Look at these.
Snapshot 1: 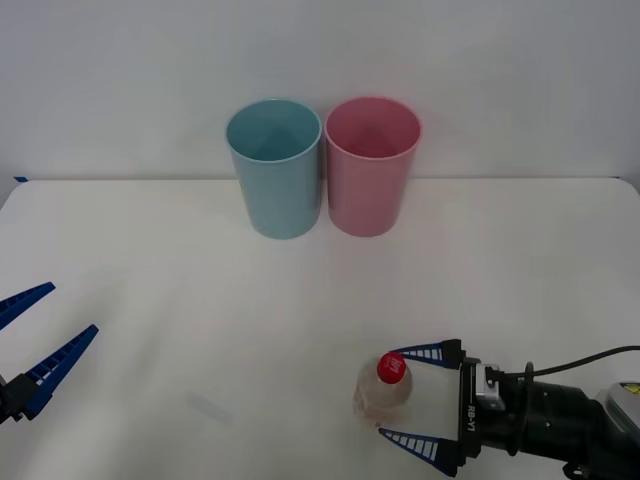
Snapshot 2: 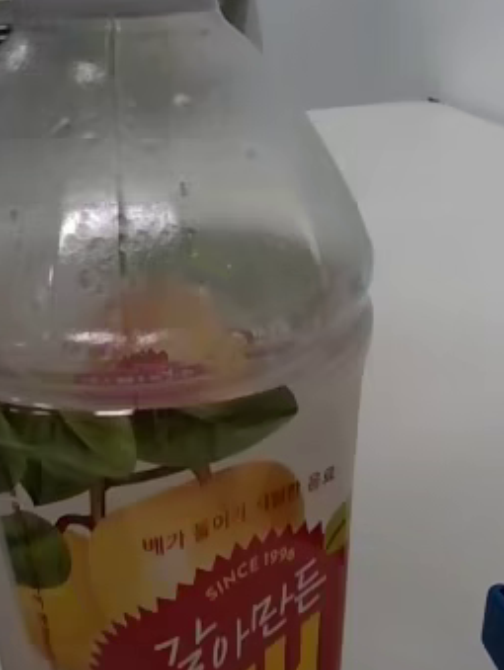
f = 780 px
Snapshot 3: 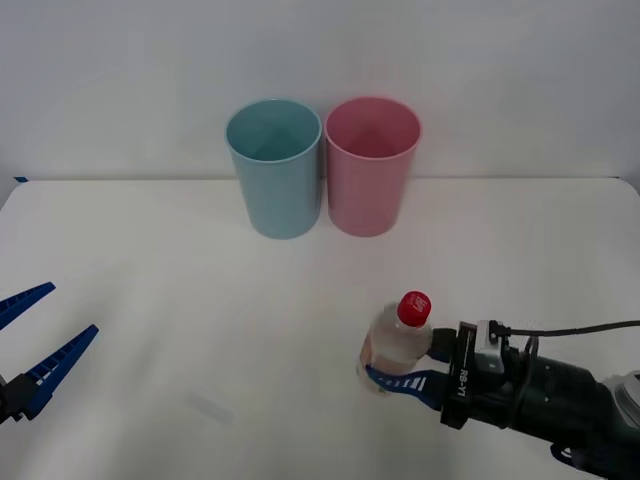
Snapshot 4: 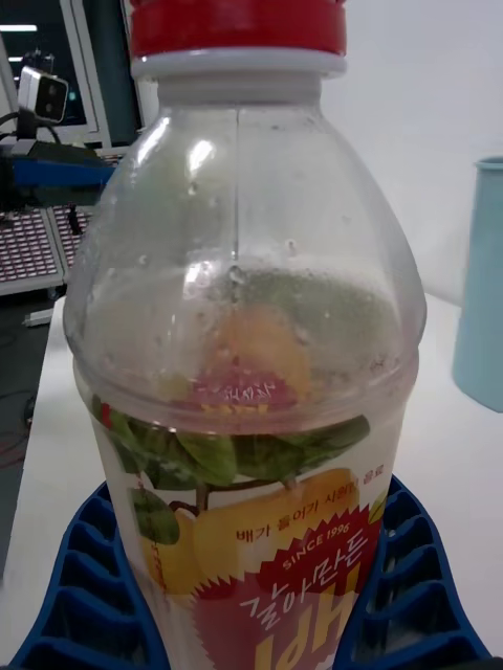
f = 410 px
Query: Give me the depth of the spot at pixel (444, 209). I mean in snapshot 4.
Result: Roughly 62.4 centimeters.
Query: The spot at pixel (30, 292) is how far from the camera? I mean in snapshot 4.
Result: Roughly 350.9 centimeters.
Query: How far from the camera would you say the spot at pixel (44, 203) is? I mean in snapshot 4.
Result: Roughly 42.4 centimeters.
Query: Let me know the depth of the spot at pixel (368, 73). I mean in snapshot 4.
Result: Roughly 71.1 centimeters.
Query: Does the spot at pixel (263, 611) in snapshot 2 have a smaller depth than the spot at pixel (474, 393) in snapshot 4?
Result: Yes.
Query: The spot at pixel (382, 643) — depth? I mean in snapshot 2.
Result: Roughly 23.3 centimeters.
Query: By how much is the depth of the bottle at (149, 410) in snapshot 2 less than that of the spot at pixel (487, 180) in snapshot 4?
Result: 25.7 centimeters.
